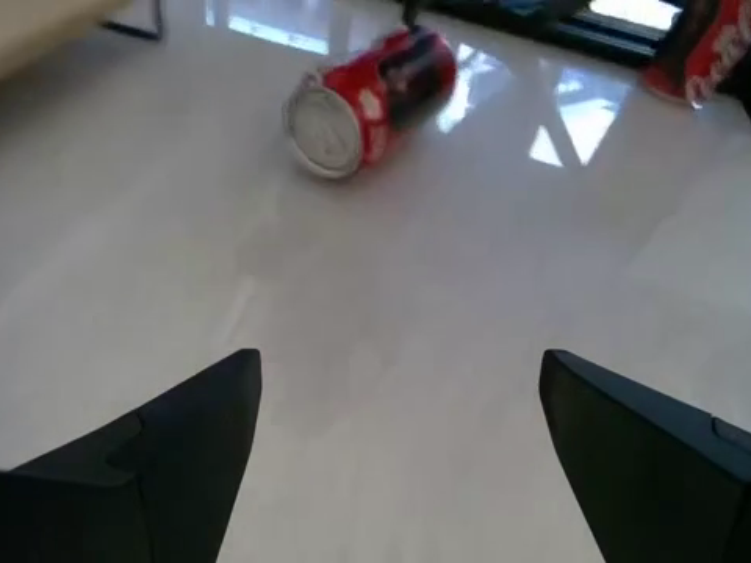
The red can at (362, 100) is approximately 0.052 m in width.
